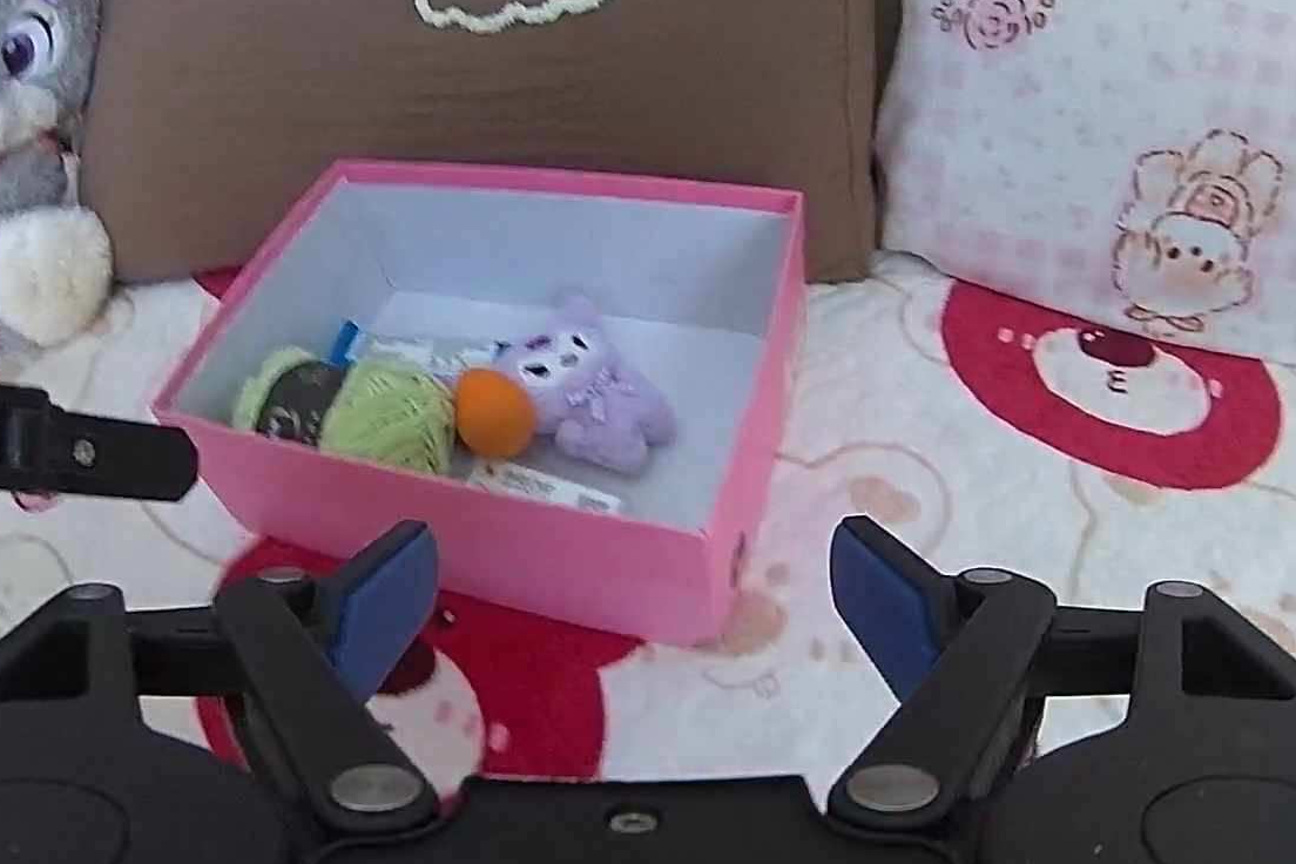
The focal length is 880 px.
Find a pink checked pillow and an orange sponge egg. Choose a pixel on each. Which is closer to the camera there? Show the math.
Pink checked pillow: pixel (1236, 68), depth ~ 37.6 cm
Orange sponge egg: pixel (493, 407), depth ~ 42.8 cm
Depths: 37.6 < 42.8
Closer: pink checked pillow
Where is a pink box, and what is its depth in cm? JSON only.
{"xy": [395, 249], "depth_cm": 55.6}
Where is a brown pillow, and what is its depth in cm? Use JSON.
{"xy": [297, 5], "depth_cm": 52.9}
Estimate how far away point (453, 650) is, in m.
0.39
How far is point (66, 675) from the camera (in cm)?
7.4
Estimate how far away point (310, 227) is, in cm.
49.5
